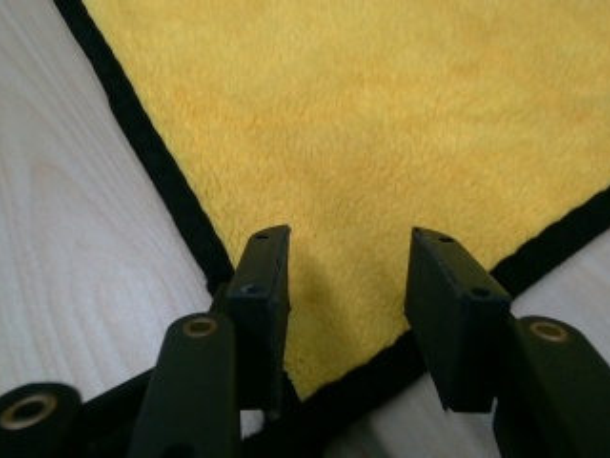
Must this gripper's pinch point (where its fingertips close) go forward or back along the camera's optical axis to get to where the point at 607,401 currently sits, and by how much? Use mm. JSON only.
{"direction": "back", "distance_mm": 61}

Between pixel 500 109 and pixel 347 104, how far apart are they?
0.173 feet

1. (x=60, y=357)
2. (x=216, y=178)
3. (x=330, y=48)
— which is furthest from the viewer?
(x=330, y=48)

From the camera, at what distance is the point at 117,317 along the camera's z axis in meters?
0.115

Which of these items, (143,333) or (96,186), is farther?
(96,186)

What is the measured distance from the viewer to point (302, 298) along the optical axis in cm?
11.3

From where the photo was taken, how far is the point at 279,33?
0.527 ft

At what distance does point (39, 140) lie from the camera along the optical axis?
144 millimetres

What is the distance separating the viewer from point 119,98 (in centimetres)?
15.1

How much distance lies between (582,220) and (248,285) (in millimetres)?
108

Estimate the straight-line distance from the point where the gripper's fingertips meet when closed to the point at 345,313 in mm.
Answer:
17

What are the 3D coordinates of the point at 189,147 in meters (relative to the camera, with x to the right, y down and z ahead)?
(-0.039, -0.027, 0.139)

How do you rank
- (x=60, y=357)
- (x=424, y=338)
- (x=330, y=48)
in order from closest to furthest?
(x=424, y=338)
(x=60, y=357)
(x=330, y=48)

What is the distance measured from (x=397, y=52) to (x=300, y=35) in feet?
0.125

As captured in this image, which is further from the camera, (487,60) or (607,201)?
(487,60)

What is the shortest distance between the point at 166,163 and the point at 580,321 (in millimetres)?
132

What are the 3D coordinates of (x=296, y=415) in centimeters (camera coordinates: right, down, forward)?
(-0.2, 3.9, 8.8)

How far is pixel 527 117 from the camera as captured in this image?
14.0 cm

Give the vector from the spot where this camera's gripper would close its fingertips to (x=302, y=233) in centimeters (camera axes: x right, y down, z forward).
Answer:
(-1.1, -0.5, 1.3)

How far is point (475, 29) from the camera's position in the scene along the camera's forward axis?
0.520 feet

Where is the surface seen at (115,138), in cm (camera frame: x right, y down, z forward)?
(-6.5, -3.1, 14.3)

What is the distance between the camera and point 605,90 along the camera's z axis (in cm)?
14.4

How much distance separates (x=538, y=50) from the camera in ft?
0.502

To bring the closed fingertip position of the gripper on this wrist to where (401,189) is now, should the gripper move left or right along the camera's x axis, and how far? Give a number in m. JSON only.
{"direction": "right", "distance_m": 0.020}

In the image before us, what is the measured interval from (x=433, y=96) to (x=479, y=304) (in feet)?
0.325

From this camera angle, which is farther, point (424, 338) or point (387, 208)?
point (387, 208)

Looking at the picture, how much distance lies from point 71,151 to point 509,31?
167 mm
